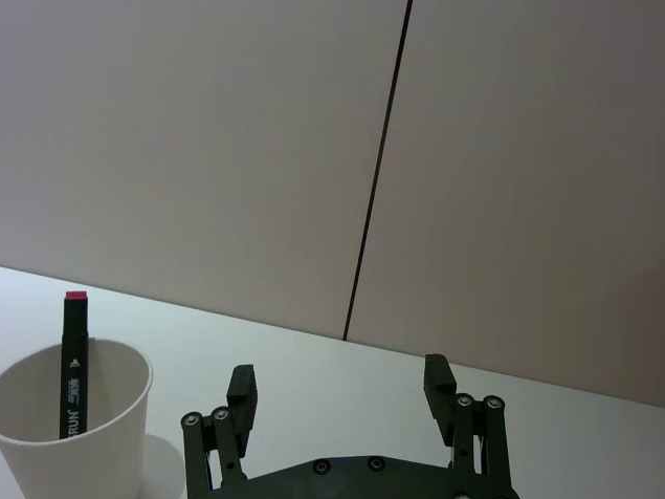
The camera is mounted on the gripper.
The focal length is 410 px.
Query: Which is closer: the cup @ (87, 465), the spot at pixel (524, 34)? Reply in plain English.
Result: Closer: the cup @ (87, 465)
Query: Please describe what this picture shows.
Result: The picture shows a black robotic gripper with its two fingers apart over a white surface, beside a white cup holding a black marker with a red end, with plain pale panels behind them.
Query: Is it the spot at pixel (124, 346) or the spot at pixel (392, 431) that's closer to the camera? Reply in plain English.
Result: The spot at pixel (124, 346), I think.
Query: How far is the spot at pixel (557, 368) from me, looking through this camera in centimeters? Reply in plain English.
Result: It's 46.8 cm away.
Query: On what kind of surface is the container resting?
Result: A plain white surface.
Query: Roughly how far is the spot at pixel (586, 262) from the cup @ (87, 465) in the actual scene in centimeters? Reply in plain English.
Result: Around 44.3 cm.
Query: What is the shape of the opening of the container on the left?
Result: The opening of the container is round.
